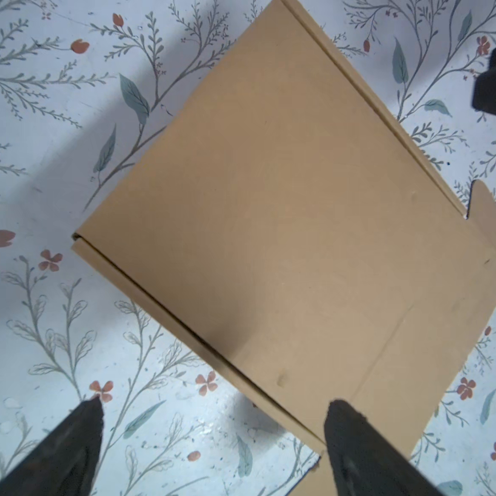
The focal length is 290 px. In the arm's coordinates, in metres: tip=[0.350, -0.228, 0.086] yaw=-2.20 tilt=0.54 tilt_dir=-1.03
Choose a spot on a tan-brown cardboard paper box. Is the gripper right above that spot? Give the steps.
Tan-brown cardboard paper box: pixel (284, 231)
Where the gripper would land: (187, 344)
Offset right in the image ≈ 0.039 m
Offset up in the image ≈ 0.060 m
Image right, in the arm's axes = (cos(yaw), sin(yaw)) = (cos(-2.20), sin(-2.20)) = (-0.589, -0.808)
Image up, in the arm's axes = (-sin(yaw), cos(yaw)) = (0.808, -0.589)
Move = offset right · image right + offset up · image up = 0.039 · (-0.589, -0.808) + 0.060 · (0.808, -0.589) = (0.026, -0.067) m
Target = tip + move = (0.350, -0.228) + (0.026, -0.067) = (0.376, -0.295) m
Length of the move = √(0.026² + (-0.067)²) = 0.072 m
Lined up (within 0.02 m)? 0.072 ≥ 0.02, so no
